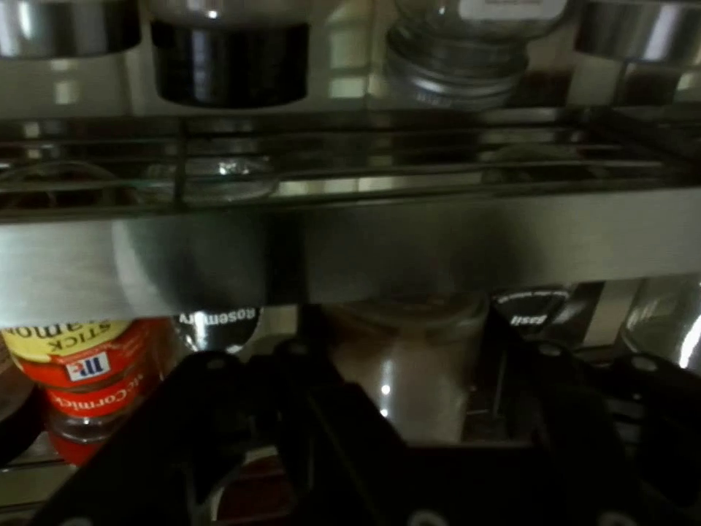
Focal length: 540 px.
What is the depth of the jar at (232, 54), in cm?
14.1
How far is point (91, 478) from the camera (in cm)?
8.5
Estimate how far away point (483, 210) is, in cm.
12.3
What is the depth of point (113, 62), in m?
0.171
